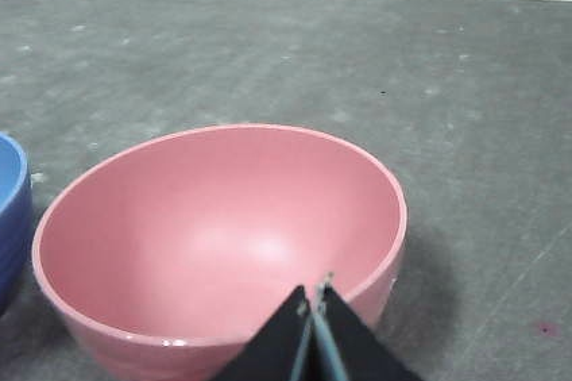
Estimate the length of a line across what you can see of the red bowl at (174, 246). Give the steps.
True span ≈ 14.2 cm
Opposite edges: (58, 311), (395, 180)
Span in the image = √((395 - 58)² + (311 - 180)²) = 362 px
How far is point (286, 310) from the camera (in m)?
0.114
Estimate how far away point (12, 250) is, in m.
0.274
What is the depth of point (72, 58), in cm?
60.3
